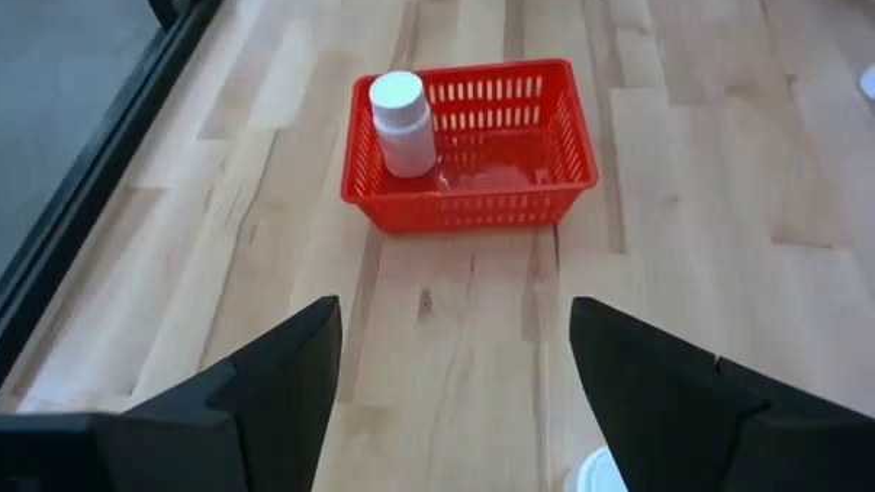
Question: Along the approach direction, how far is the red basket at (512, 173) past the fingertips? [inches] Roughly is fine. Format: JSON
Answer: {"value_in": 10}

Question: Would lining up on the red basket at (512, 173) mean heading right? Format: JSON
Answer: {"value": true}

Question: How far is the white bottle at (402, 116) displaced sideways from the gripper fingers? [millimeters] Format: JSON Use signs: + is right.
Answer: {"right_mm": -19}

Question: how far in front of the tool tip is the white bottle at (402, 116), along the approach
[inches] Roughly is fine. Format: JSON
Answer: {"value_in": 9}

